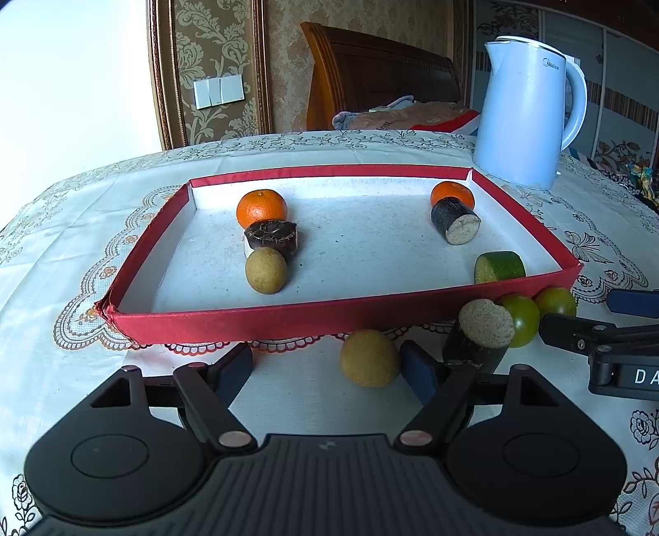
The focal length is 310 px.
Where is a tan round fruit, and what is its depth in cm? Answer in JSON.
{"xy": [369, 358], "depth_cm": 13.8}
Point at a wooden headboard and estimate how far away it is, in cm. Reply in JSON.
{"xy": [360, 71], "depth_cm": 115.8}
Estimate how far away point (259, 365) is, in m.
0.16
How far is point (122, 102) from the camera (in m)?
0.60
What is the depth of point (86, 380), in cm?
14.0
